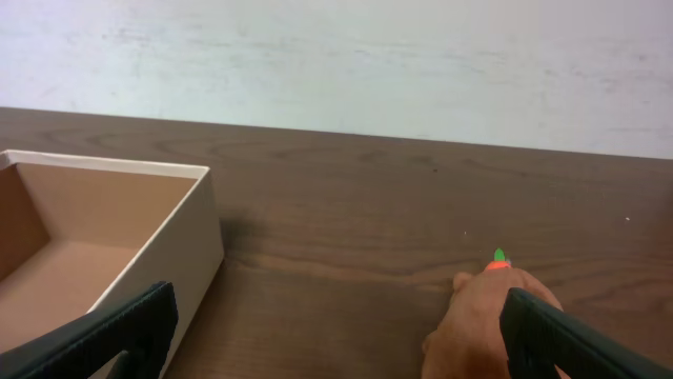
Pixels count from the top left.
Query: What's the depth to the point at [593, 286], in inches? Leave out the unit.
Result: 12.8
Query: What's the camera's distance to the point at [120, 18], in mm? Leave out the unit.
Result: 532
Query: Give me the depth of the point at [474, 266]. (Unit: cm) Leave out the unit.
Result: 34.1
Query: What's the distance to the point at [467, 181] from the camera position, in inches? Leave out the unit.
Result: 19.0
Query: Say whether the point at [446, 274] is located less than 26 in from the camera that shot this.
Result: yes
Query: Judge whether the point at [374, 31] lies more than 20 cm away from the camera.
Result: yes
